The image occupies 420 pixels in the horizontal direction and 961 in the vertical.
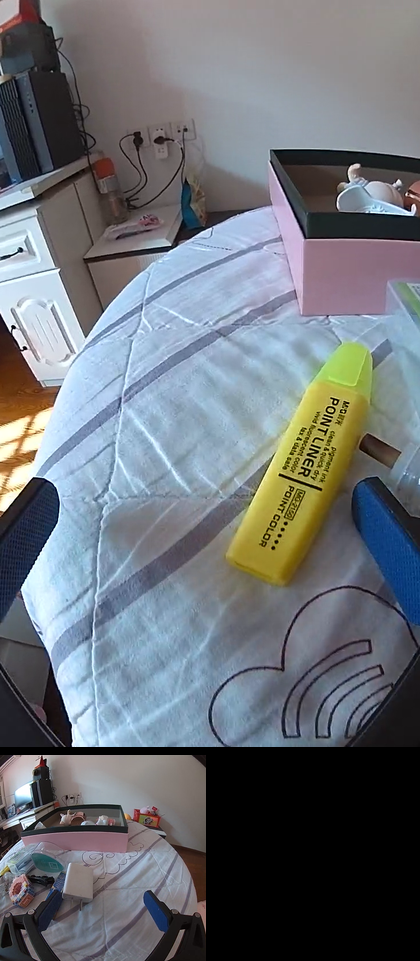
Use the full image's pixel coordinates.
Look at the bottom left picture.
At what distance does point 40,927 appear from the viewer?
52 mm

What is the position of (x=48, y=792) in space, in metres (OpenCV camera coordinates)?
(-0.718, -0.902, 0.944)

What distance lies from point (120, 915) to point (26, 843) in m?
0.286

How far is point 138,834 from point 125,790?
1141mm

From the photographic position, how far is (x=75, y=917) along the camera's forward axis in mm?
106

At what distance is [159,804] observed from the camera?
1.070 meters

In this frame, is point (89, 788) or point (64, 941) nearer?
point (64, 941)

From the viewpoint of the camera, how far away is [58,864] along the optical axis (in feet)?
0.482

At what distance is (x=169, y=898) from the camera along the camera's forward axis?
118 millimetres

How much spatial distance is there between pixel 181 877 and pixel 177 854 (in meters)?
0.082

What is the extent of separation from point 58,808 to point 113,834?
333 mm

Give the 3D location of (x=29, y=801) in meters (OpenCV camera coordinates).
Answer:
(-1.110, -0.885, 0.990)

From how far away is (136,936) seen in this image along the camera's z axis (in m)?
0.083

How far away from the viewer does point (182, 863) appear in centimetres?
17.5

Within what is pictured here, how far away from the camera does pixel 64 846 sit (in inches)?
8.26

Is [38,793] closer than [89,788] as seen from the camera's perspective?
Yes
